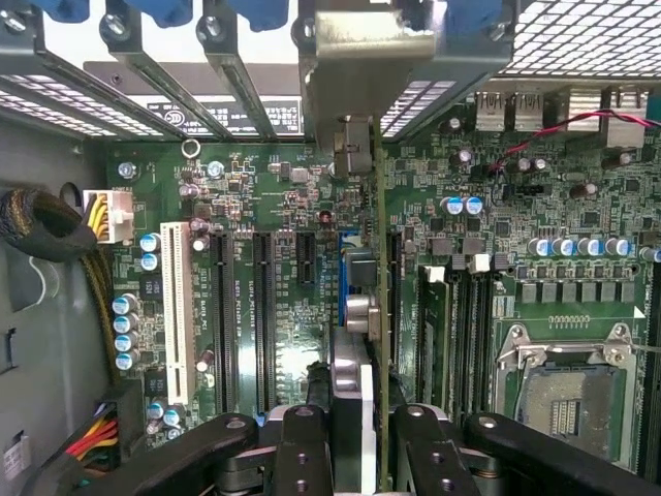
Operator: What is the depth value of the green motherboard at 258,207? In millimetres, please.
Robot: 197 millimetres
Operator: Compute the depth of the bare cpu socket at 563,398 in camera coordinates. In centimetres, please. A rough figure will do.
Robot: 21 centimetres
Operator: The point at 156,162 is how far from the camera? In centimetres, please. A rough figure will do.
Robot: 19 centimetres
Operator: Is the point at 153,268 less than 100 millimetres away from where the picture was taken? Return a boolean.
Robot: False
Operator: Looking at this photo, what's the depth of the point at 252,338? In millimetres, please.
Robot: 202 millimetres
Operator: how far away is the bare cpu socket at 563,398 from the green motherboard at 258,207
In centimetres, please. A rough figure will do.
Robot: 19 centimetres
